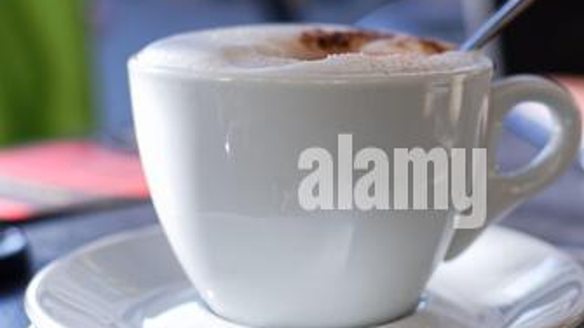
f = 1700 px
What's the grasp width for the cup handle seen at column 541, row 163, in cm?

approx. 2.4 cm

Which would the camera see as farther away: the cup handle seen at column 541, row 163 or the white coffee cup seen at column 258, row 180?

the cup handle

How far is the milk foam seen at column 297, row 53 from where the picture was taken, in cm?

approx. 44.7 cm

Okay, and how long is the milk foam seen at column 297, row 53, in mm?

approx. 88 mm

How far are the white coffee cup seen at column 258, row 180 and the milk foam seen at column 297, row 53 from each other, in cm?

approx. 4.1 cm

